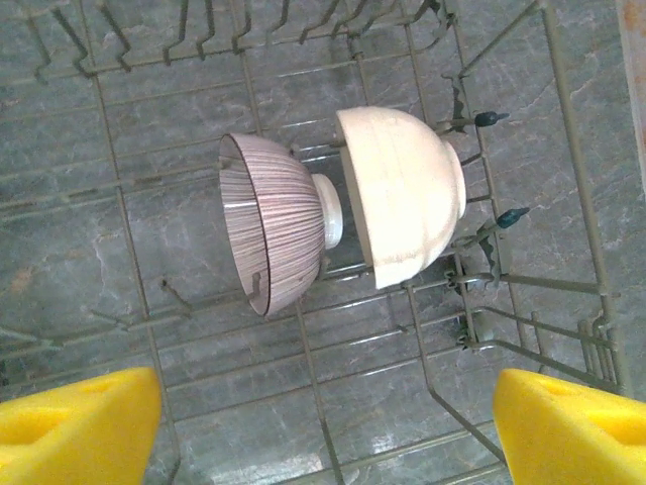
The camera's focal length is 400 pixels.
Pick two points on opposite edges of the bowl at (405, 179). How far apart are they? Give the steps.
Physical size ≈ 9.3 cm
Edge pixels: (388, 108), (424, 267)
Size in pixels = √((424 − 388)² + (267 − 108)²) = 163 px
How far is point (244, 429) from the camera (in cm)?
32.3
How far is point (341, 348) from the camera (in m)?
0.336
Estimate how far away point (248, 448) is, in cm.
32.3
